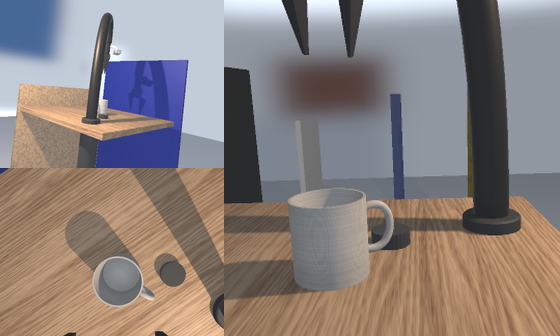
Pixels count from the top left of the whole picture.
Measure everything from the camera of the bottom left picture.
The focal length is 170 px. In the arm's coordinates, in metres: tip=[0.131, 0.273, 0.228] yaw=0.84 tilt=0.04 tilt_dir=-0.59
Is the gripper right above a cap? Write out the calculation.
Cap: pixel (172, 273)
Spot straight below the gripper: (127, 276)
Offset right in the picture ≈ 0.101 m
Offset up in the picture ≈ 0.006 m
Picture right, in the arm's axes = (cos(yaw), sin(yaw)) = (cos(0.84), sin(0.84)) = (0.667, 0.745)
Picture up, in the arm's axes = (-sin(yaw), cos(yaw)) = (-0.745, 0.667)
Move = offset right × picture right + offset up × picture up = 0.101 × (0.667, 0.745) + 0.006 × (-0.745, 0.667) = (0.063, 0.079) m
Target = tip + move = (0.131, 0.273) + (0.063, 0.079) = (0.194, 0.352) m
Length of the move = √(0.063² + 0.079²) = 0.101 m
Lined up (within 0.02 m)? 0.101 ≥ 0.02, so no
